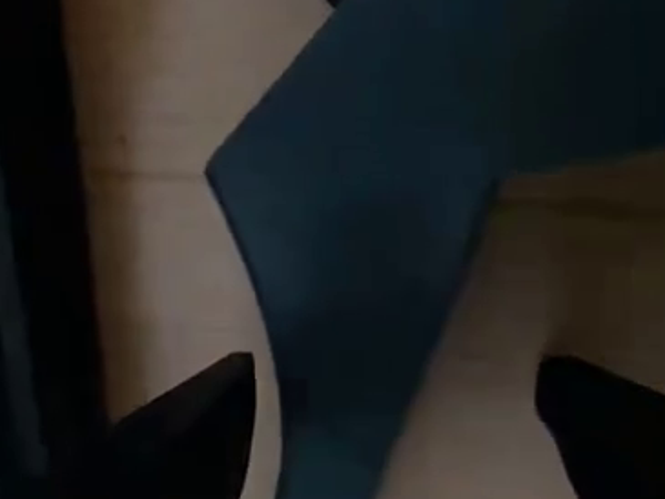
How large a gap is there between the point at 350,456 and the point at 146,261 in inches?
2.16

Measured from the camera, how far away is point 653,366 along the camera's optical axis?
94 millimetres

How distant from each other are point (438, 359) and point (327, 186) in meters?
0.036

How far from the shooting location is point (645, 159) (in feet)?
0.288

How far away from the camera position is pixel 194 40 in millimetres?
101

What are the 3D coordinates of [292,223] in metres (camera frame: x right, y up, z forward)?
(-0.007, 0.005, 0.105)

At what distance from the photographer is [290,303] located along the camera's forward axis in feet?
0.356

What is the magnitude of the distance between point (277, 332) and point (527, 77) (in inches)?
2.42

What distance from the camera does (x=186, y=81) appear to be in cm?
10.3

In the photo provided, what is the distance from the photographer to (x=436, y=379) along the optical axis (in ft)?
0.347

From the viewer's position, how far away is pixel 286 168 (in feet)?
0.336

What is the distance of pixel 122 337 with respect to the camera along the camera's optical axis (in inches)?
4.78

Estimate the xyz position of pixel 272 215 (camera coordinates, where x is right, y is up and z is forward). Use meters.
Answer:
(-0.011, 0.006, 0.105)

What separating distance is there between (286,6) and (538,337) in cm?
6.8

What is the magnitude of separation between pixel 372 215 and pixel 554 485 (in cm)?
5.9

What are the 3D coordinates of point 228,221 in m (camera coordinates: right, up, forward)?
(-0.019, 0.005, 0.108)

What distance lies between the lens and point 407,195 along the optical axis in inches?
3.85
